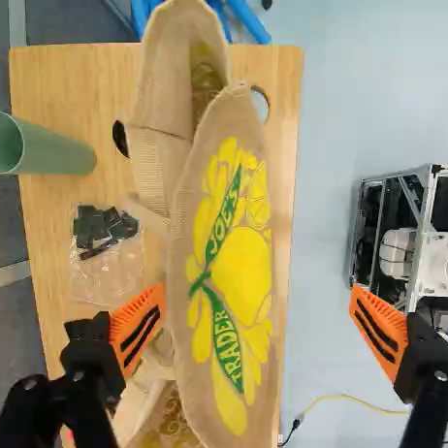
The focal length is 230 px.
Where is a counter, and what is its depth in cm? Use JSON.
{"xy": [70, 87], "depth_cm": 45.3}
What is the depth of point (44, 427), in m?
0.101
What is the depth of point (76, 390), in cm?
9.8
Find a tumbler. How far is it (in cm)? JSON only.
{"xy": [54, 149], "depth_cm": 37.1}
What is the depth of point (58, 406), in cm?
10.2
